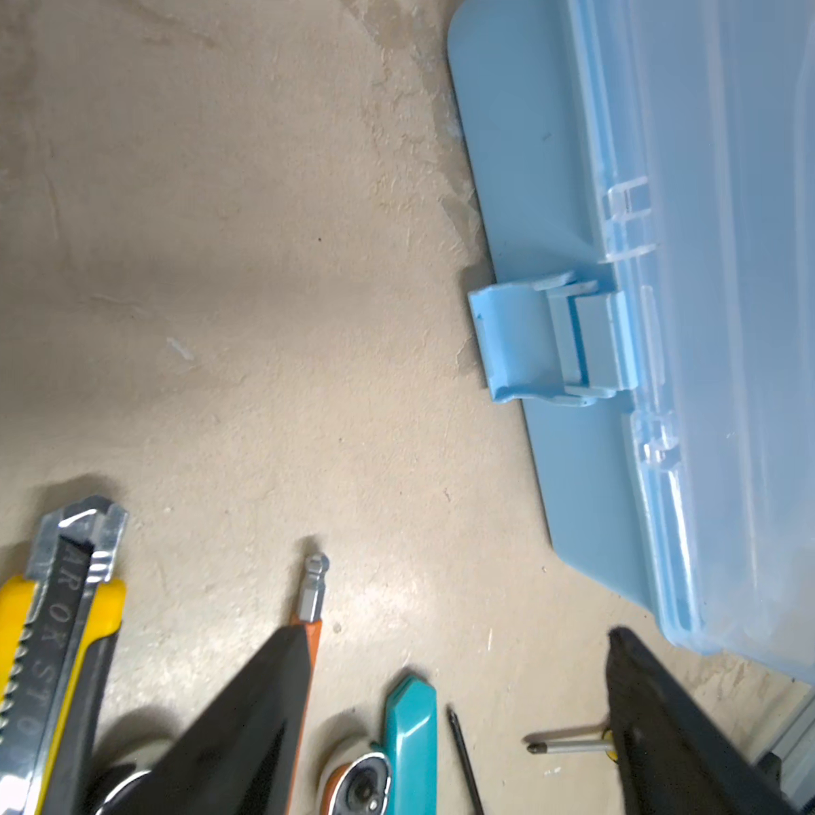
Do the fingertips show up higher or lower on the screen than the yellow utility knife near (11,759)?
Higher.

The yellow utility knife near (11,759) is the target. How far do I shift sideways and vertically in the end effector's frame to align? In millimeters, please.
Left 116 millimeters, down 48 millimeters.

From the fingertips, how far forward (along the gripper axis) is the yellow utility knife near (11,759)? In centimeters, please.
Roughly 0.7 centimeters.

